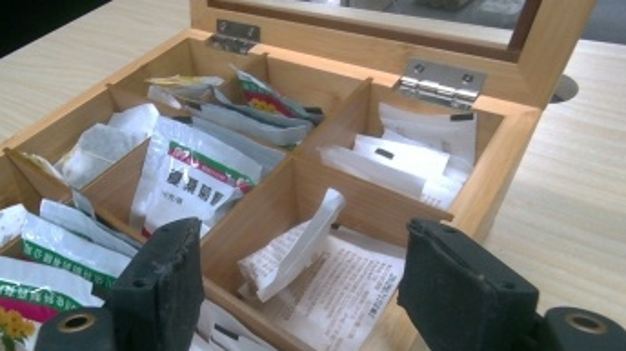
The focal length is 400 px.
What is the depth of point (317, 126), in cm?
19.7
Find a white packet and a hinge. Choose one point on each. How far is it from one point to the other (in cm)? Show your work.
White packet: at (17, 291), depth ≈ 14.8 cm
Hinge: at (439, 84), depth ≈ 19.4 cm
Gap in the image plane ≈ 20.2 cm
Depth gap = 19.4 - 14.8 = 4.6 cm
Total distance = √(gap in the image plane² + depth gap²) = √(20.2² + 4.6²) = 20.7 cm
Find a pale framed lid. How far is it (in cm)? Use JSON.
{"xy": [512, 42], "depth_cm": 17.2}
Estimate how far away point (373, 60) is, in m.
0.210
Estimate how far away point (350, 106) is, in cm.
19.8
